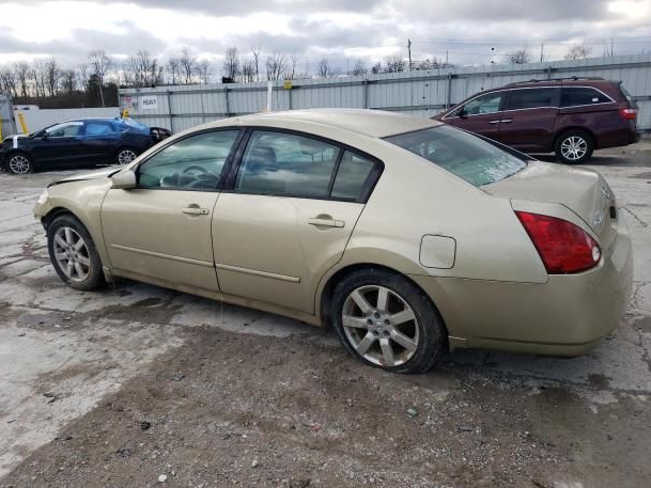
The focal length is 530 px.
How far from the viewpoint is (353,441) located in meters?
2.59

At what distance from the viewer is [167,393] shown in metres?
3.04

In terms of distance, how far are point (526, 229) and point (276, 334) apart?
190 cm

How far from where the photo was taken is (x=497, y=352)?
3.40 metres

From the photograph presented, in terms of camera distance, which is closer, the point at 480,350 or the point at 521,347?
the point at 521,347

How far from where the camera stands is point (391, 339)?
3.08 meters

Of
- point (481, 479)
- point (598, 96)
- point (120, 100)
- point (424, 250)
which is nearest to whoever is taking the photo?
point (481, 479)

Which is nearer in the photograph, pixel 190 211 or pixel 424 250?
pixel 424 250

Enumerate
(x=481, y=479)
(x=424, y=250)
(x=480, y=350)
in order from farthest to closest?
(x=480, y=350) > (x=424, y=250) > (x=481, y=479)

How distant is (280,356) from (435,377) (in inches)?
39.0

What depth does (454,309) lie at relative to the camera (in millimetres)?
2784

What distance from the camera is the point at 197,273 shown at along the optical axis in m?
3.76

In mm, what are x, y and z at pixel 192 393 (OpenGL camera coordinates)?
(-753, -851, -3040)

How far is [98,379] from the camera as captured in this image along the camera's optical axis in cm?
322

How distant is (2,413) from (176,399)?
3.05ft

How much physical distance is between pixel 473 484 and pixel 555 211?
1.33 meters

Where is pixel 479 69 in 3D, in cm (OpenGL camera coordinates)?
(509, 576, -1761)

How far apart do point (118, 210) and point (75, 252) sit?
2.67 ft

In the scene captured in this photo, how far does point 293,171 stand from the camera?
3.33 meters

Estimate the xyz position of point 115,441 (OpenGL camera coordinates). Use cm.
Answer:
(-103, -98, -264)

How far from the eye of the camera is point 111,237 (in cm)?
420

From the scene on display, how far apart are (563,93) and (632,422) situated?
10124mm

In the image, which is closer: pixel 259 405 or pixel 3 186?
pixel 259 405
